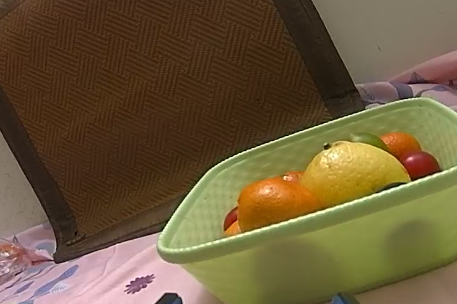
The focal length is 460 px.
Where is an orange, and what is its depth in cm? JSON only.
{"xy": [270, 201], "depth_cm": 21.9}
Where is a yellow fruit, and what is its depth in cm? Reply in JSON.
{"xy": [346, 170], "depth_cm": 23.1}
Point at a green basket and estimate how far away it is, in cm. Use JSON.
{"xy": [412, 228], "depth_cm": 19.7}
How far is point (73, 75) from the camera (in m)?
0.486
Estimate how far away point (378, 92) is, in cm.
46.4
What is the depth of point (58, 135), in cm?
50.9
